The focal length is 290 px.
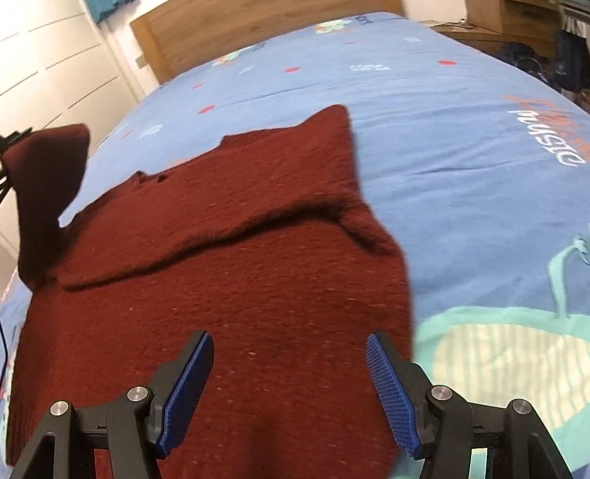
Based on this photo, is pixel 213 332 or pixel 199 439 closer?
pixel 199 439

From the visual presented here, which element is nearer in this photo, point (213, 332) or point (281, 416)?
point (281, 416)

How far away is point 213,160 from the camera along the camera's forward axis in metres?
0.35

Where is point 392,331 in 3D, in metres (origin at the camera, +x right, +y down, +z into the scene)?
(0.054, 0.051, 0.151)

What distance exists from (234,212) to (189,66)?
181.2cm

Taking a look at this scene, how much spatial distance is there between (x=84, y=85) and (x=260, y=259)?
6.109ft

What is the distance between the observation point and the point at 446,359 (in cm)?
14.6

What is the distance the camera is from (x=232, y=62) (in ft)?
3.60

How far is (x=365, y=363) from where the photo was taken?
0.493ft

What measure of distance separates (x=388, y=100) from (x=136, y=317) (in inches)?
17.33

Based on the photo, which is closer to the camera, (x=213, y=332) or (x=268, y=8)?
(x=213, y=332)

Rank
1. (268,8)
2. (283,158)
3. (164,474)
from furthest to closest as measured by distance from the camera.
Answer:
(268,8), (283,158), (164,474)

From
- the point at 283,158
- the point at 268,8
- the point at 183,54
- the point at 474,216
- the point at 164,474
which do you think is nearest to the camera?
the point at 164,474

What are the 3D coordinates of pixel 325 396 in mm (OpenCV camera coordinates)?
(17, 86, 144)

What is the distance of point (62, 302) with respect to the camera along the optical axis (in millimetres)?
285

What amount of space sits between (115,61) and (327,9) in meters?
1.46

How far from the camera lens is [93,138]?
1338 millimetres

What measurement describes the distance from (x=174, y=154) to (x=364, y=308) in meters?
0.47

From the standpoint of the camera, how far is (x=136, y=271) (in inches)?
10.58

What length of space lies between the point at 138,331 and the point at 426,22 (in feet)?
6.18

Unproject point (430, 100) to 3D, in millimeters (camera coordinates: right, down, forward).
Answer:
(203, -214, 375)

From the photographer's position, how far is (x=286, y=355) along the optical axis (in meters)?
0.17

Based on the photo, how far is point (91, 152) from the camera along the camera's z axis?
4.340 ft
